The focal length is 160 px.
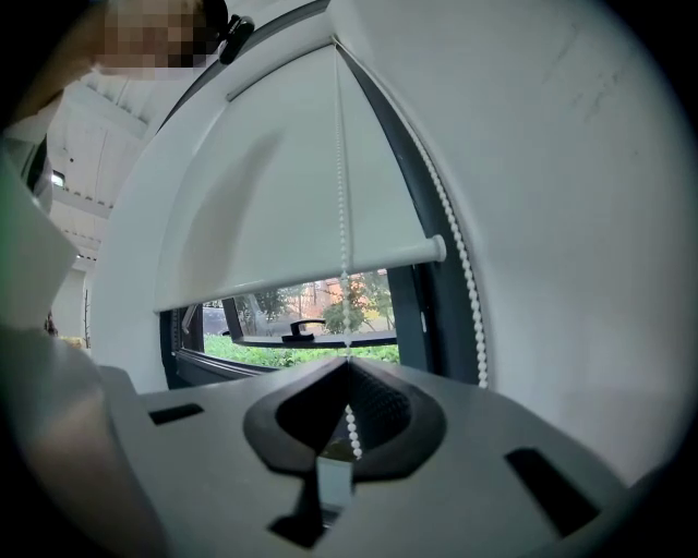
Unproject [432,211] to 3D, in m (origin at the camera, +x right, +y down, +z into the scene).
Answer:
(0.086, -0.066, 0.154)

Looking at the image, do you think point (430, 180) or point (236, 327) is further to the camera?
point (236, 327)

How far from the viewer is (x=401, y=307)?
0.181 meters

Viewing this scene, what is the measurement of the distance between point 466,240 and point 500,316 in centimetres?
7.1

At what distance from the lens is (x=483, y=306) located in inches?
4.44

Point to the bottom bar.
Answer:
[307,276]

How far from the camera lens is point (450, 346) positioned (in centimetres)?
12.8

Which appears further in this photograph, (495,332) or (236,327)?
(236,327)

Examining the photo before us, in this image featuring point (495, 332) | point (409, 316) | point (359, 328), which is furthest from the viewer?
point (359, 328)

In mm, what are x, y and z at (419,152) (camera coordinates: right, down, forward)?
(87, -152, 166)

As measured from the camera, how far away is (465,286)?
5.18 inches

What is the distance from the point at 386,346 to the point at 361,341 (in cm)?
6.9

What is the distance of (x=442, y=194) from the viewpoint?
148 mm

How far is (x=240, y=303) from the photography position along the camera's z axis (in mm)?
601

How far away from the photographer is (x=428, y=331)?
0.172m

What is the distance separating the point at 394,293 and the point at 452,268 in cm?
7.0

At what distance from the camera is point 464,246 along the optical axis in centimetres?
13.3

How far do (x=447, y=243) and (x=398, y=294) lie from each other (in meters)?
0.077
